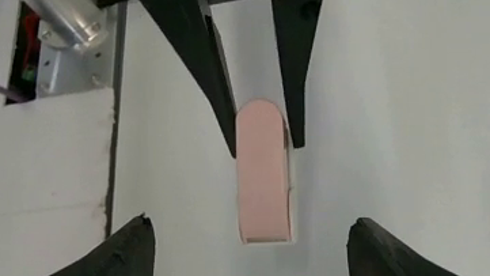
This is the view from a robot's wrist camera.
**Question:** The pale pink stick length (cm)?
**Answer:** 6.5

**Question:** Looking at the picture, what's the actual width of the pale pink stick (cm)?
**Answer:** 2.3

**Question:** How far from the camera would you say the pale pink stick is (cm)?
**Answer:** 24.7

